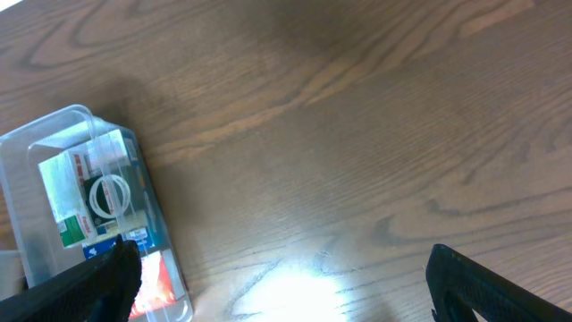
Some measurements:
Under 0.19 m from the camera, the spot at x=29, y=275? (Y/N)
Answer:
N
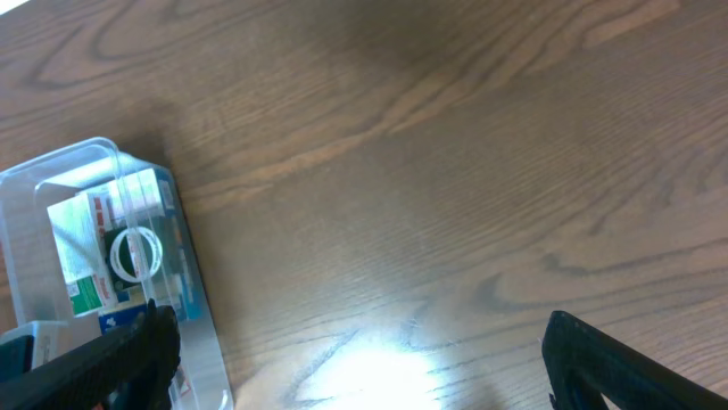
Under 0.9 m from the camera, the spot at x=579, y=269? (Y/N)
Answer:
Y
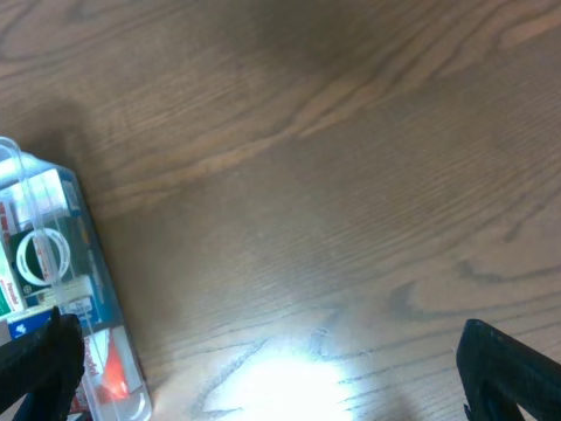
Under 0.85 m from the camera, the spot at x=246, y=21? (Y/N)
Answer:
Y
